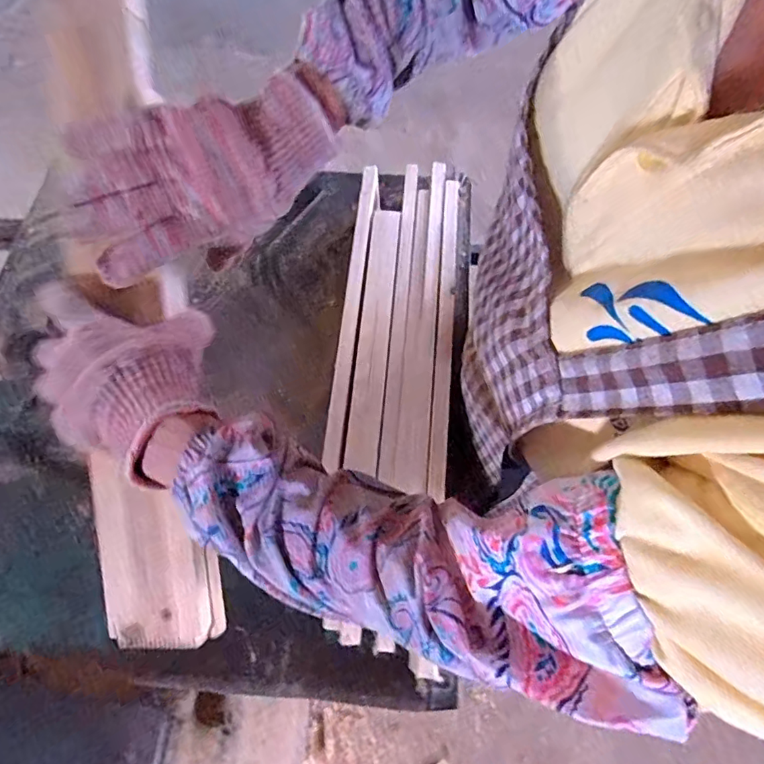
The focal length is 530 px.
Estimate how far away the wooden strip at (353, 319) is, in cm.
54.7
